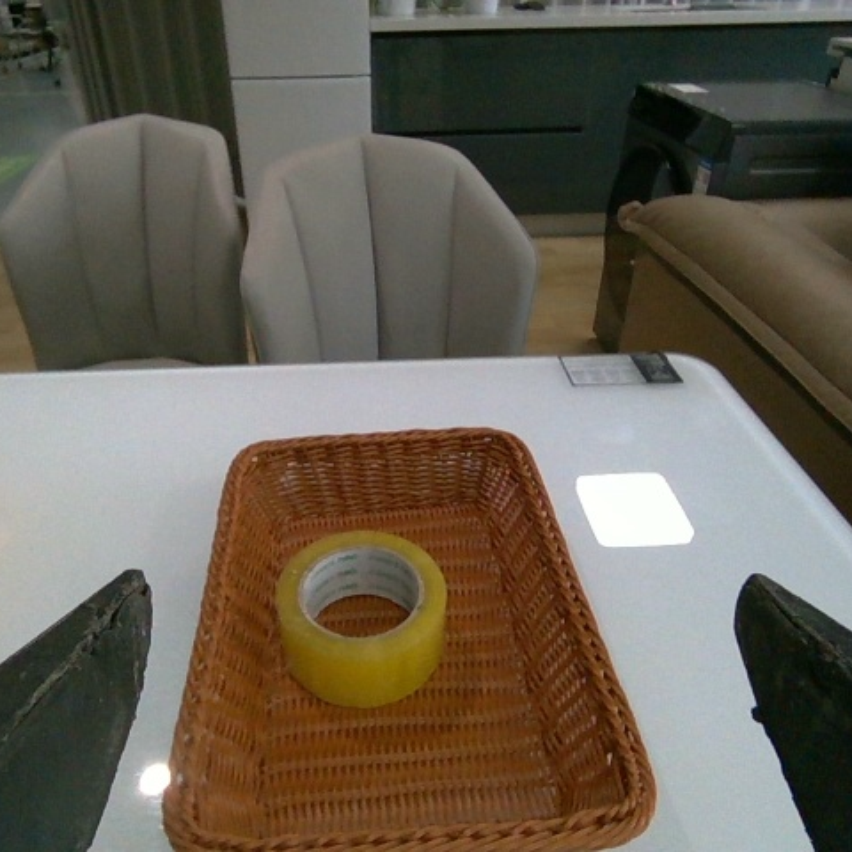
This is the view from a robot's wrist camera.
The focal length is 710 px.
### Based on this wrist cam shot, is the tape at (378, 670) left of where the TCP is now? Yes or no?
yes

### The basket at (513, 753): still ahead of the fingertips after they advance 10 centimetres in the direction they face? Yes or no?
yes

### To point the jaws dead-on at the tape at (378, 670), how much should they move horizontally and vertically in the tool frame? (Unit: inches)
Shift 0.5 inches to the left and 10.6 inches down.

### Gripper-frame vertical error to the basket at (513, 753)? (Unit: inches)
The gripper should go 12.2 inches down.

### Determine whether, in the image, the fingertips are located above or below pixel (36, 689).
In the image, the fingertips are above pixel (36, 689).

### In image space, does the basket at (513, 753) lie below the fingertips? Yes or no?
Yes.

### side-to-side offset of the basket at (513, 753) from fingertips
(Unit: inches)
About 2.7 inches to the right.

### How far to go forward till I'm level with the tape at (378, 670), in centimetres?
The tape at (378, 670) is 22.4 centimetres ahead.

